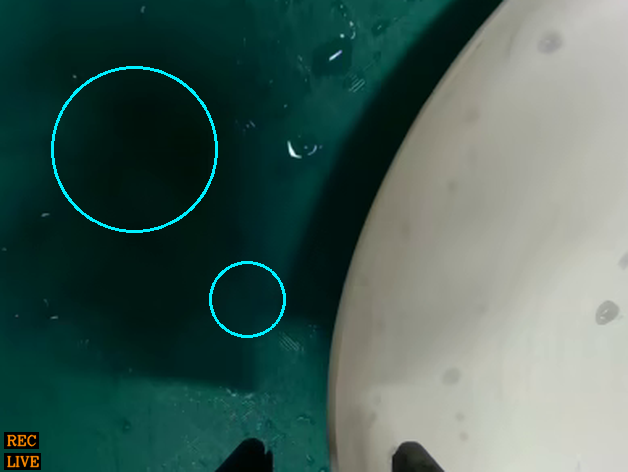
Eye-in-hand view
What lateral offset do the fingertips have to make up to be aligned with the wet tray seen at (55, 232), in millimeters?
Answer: 49 millimetres left
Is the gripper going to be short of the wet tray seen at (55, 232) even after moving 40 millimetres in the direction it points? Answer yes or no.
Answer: No
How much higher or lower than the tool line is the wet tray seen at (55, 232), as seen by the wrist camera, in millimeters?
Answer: 39 millimetres up
